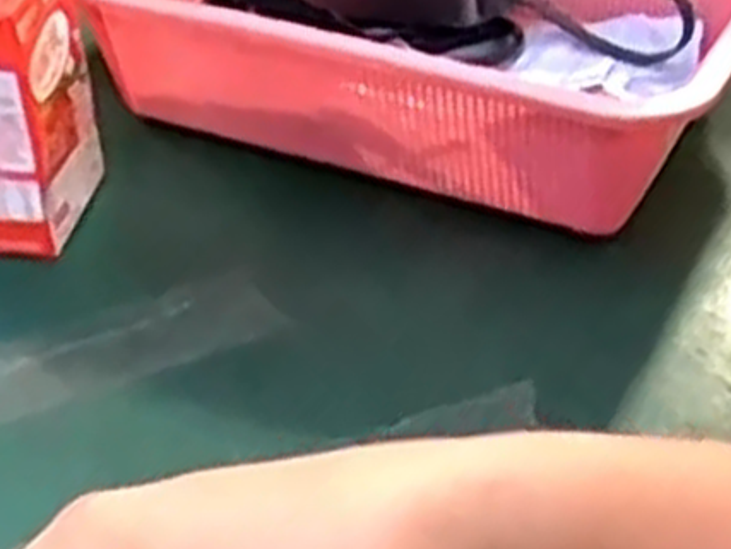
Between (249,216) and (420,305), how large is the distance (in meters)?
0.09

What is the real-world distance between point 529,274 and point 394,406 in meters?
0.09

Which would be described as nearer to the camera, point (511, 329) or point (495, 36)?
point (511, 329)

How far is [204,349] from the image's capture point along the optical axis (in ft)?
1.65

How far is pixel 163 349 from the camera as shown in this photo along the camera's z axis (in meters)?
0.50

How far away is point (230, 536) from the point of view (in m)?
0.26

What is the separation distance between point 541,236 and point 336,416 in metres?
0.13

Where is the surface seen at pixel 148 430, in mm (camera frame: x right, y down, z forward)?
(-76, 54, 473)

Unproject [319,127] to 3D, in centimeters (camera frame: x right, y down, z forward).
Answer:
(-2.0, -6.2, 57.5)

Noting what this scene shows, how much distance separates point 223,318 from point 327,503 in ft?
0.84

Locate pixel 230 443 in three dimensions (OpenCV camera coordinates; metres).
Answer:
(-0.047, 0.059, 0.470)

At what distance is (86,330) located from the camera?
51.4 centimetres

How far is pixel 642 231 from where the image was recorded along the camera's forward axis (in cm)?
54.7

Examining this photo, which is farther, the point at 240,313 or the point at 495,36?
the point at 495,36

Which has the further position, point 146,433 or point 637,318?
point 637,318

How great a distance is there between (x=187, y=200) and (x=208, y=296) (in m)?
0.07

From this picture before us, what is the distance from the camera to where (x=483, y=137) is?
53.3 centimetres

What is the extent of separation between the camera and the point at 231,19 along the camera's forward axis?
0.55 m

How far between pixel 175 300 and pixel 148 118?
0.13 m

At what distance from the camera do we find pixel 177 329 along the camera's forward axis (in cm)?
51.3

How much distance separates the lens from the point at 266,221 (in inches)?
22.16

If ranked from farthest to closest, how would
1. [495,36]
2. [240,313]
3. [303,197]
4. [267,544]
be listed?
[495,36], [303,197], [240,313], [267,544]

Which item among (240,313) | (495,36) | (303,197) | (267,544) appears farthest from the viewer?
(495,36)
